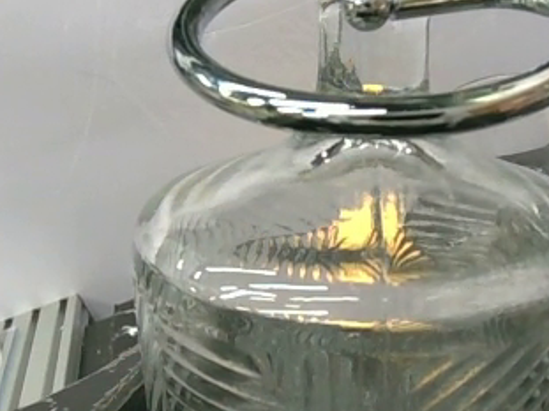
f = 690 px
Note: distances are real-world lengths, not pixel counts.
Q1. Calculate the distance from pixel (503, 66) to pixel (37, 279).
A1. 54.6 cm

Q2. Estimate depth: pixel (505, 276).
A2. 8.5 cm

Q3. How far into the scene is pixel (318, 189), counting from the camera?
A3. 9.4 cm

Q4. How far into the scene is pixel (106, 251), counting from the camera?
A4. 75.8 cm

